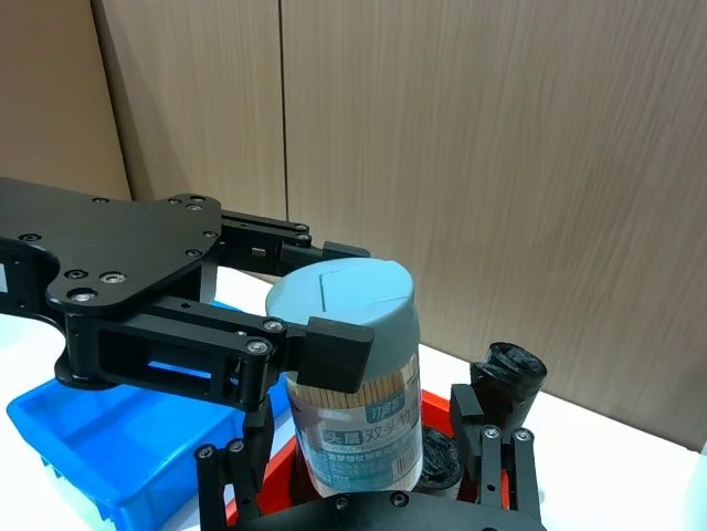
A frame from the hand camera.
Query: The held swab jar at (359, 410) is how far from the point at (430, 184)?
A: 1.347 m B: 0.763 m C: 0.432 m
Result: C
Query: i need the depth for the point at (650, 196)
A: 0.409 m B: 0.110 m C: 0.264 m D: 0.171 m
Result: A
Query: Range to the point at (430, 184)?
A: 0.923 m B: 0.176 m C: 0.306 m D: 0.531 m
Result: D
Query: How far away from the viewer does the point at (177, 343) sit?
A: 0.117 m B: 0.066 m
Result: A
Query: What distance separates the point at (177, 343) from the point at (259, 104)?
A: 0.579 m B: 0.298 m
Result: A
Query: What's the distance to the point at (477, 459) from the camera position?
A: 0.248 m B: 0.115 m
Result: B
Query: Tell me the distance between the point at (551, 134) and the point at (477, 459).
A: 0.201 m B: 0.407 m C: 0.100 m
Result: B
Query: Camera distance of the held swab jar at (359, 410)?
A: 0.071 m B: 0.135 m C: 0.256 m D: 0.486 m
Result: B
